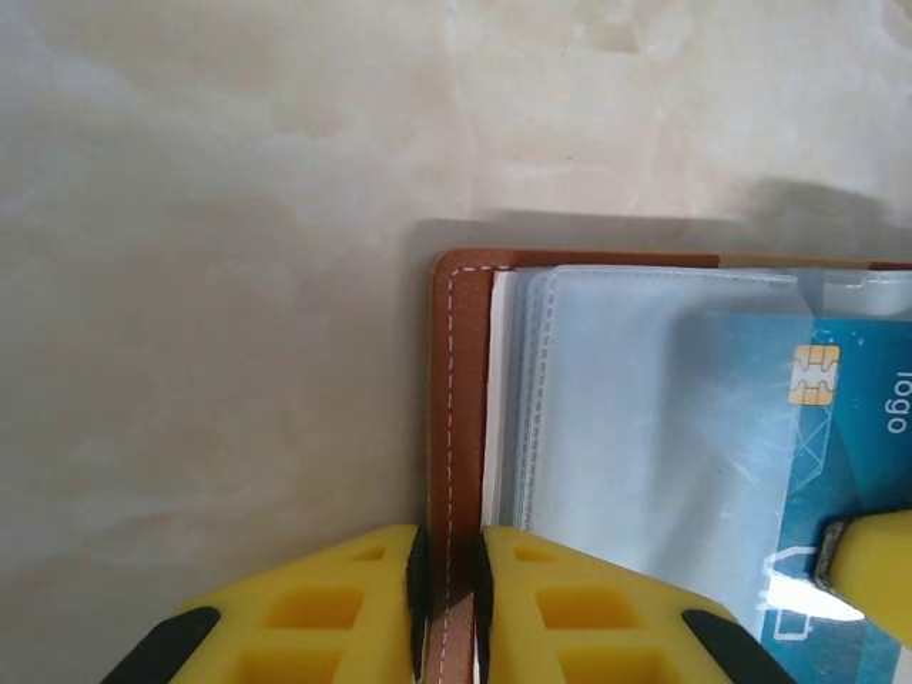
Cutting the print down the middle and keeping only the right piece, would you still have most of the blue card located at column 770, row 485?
yes
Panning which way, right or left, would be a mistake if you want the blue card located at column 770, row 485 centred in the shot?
left
